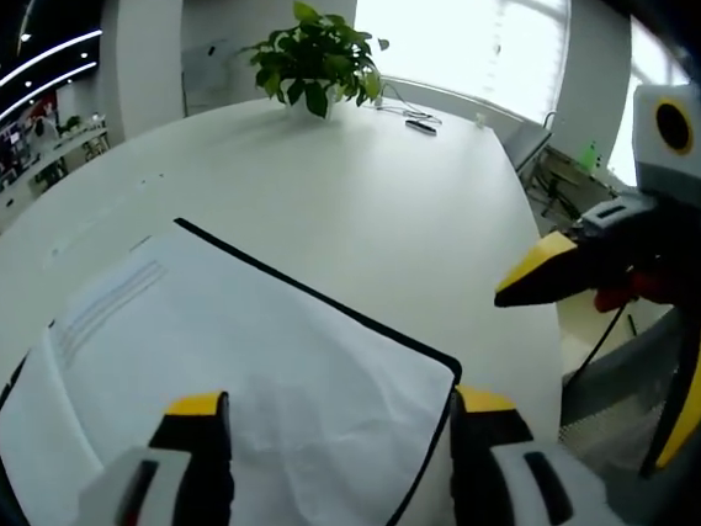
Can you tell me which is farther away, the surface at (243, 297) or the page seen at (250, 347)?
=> the surface at (243, 297)
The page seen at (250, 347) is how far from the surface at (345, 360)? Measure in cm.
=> 5.8 cm
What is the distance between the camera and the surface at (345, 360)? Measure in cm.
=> 14.4 cm
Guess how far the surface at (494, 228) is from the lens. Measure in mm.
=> 312 mm
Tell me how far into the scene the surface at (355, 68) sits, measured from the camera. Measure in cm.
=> 51.3 cm
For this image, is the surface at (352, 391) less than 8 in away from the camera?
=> yes
